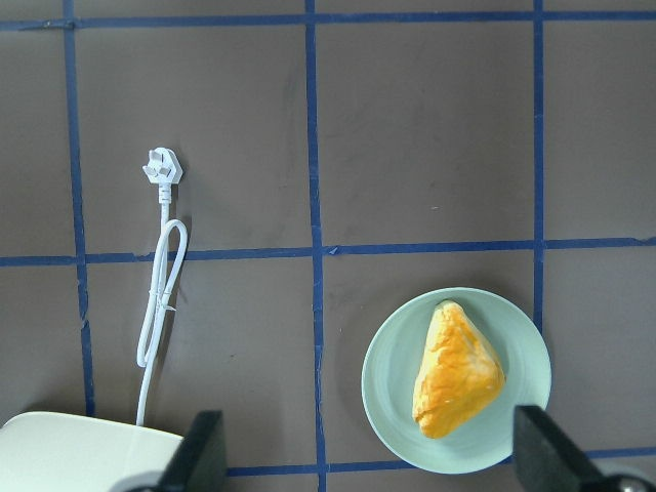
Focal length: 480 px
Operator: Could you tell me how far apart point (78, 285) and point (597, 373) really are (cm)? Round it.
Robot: Around 57 centimetres.
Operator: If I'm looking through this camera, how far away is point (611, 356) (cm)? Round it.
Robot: Around 52 centimetres.
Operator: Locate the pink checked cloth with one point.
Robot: Not in frame.
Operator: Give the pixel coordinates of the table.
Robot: (431, 123)
